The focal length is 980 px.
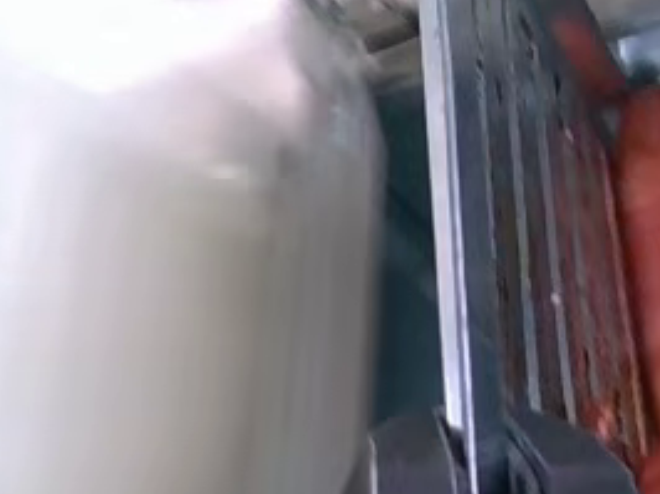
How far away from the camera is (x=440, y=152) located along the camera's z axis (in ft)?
0.334

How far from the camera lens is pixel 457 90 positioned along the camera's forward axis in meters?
0.108

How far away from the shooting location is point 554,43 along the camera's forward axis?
0.165 m

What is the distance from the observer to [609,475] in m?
0.074

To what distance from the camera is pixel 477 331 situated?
90 millimetres
